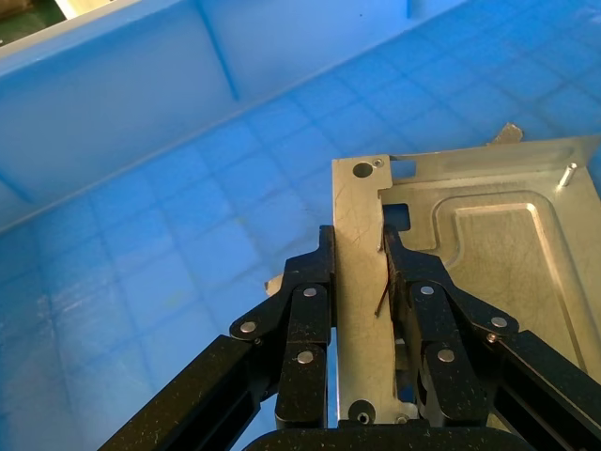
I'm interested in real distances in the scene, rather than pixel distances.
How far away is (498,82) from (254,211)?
0.195 meters

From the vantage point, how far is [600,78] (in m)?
0.267

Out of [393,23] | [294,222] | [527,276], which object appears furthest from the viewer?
[393,23]

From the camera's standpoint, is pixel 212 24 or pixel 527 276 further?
pixel 212 24

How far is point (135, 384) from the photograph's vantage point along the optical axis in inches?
8.16

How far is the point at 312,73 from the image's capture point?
0.313 m

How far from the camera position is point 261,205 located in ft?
0.837

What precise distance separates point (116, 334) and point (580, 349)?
0.743 feet

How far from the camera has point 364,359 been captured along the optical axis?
0.138 metres

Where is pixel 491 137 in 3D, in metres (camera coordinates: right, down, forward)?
(0.124, -0.057, 0.256)

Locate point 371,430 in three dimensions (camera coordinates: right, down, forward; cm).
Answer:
(1.3, 3.7, 7.2)

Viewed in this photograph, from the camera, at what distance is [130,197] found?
0.280 m

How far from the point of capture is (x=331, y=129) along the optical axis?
282mm

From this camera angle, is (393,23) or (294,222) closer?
(294,222)

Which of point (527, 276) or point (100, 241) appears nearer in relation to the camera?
point (527, 276)

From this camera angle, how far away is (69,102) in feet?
0.814

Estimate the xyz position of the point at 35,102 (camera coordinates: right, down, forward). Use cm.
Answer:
(-14.8, -6.9, 24.0)

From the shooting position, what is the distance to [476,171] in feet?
0.691

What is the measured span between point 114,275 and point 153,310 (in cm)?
3.9

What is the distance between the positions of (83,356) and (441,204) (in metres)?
0.204

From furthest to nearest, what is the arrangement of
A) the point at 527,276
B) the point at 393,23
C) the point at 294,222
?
the point at 393,23
the point at 294,222
the point at 527,276

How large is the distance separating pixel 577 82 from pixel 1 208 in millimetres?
395

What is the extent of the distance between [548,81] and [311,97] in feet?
0.553
